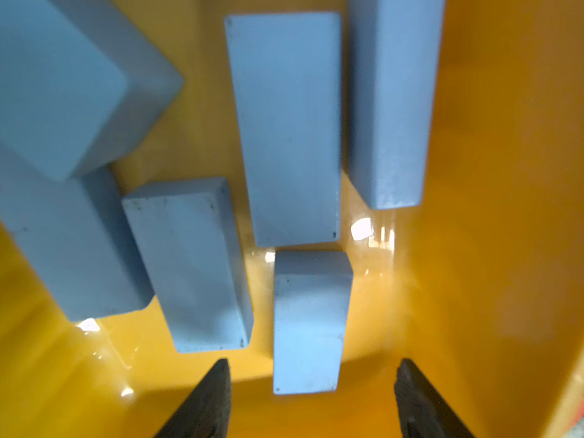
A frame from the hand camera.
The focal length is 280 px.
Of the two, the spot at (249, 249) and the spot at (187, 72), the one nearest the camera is the spot at (187, 72).
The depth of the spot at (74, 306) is 0.099 m.
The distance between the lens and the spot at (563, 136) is 0.046 m.
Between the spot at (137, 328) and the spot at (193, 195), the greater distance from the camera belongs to the spot at (137, 328).
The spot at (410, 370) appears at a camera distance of 0.074 m.
